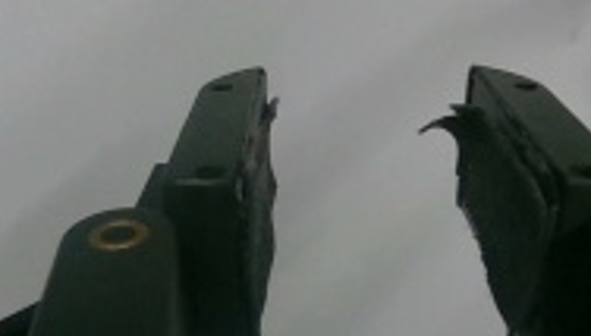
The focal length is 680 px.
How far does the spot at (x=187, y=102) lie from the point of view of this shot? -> 6.7 in.
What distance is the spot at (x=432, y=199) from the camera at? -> 6.7 in.
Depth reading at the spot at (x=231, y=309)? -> 3.2 in.
